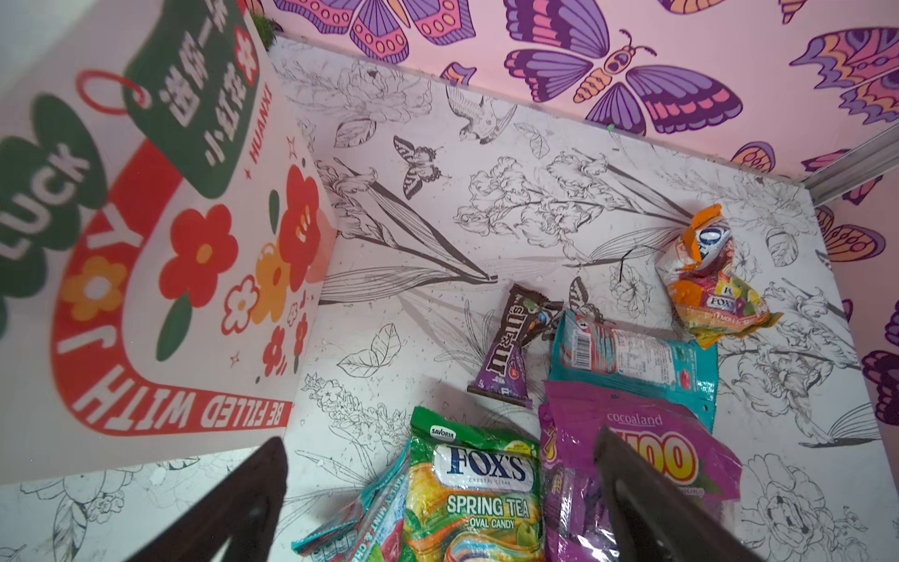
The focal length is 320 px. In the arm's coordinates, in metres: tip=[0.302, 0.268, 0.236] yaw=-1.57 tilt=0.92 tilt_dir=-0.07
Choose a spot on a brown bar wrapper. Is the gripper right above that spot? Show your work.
Brown bar wrapper: at (507, 346)
Where the gripper would land: (422, 445)
Gap right in the picture: about 0.081 m
Gap up in the picture: about 0.082 m
Picture right, in the arm's axes = (cos(yaw), sin(yaw)) = (cos(-1.57), sin(-1.57)) = (0.001, -1.000)
Picture up, in the arm's axes = (-sin(yaw), cos(yaw)) = (1.000, 0.001)
Move = gap right * picture right + gap up * picture up = 0.081 * (0.001, -1.000) + 0.082 * (1.000, 0.001) = (0.082, -0.081) m
Target = tip + move = (0.302, 0.268) + (0.082, -0.081) = (0.384, 0.187) m
Distance to move = sqrt(0.082^2 + (-0.081)^2) = 0.115 m
Lined up (within 0.02 m)? 0.115 >= 0.02, so no
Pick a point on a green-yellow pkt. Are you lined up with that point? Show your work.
Green-yellow pkt: at (471, 491)
Where the gripper would land: (422, 445)
Gap right in the picture: about 0.042 m
Gap up in the picture: about -0.031 m
Picture right, in the arm's axes = (cos(yaw), sin(yaw)) = (cos(-1.57), sin(-1.57)) = (0.001, -1.000)
Picture up, in the arm's axes = (-sin(yaw), cos(yaw)) = (1.000, 0.001)
Move = gap right * picture right + gap up * picture up = 0.042 * (0.001, -1.000) + (-0.031) * (1.000, 0.001) = (-0.031, -0.042) m
Target = tip + move = (0.302, 0.268) + (-0.031, -0.042) = (0.271, 0.226) m
Distance to move = sqrt((-0.031)^2 + (-0.042)^2) = 0.052 m
Lined up (within 0.02 m)? 0.052 >= 0.02, so no
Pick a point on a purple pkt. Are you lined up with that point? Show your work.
Purple pkt: at (647, 413)
Where the gripper would land: (422, 445)
Gap right in the picture: about 0.181 m
Gap up in the picture: about 0.024 m
Picture right, in the arm's axes = (cos(yaw), sin(yaw)) = (cos(-1.57), sin(-1.57)) = (0.001, -1.000)
Picture up, in the arm's axes = (-sin(yaw), cos(yaw)) = (1.000, 0.001)
Move = gap right * picture right + gap up * picture up = 0.181 * (0.001, -1.000) + 0.024 * (1.000, 0.001) = (0.024, -0.181) m
Target = tip + move = (0.302, 0.268) + (0.024, -0.181) = (0.326, 0.087) m
Distance to move = sqrt(0.024^2 + (-0.181)^2) = 0.183 m
Lined up (within 0.02 m)? 0.183 >= 0.02, so no
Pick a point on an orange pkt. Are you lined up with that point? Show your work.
Orange pkt: at (709, 283)
Where the gripper would land: (422, 445)
Gap right in the picture: about 0.306 m
Gap up in the picture: about 0.149 m
Picture right, in the arm's axes = (cos(yaw), sin(yaw)) = (cos(-1.57), sin(-1.57)) = (0.001, -1.000)
Picture up, in the arm's axes = (-sin(yaw), cos(yaw)) = (1.000, 0.001)
Move = gap right * picture right + gap up * picture up = 0.306 * (0.001, -1.000) + 0.149 * (1.000, 0.001) = (0.149, -0.306) m
Target = tip + move = (0.302, 0.268) + (0.149, -0.306) = (0.451, -0.038) m
Distance to move = sqrt(0.149^2 + (-0.306)^2) = 0.340 m
Lined up (within 0.02 m)? 0.340 >= 0.02, so no
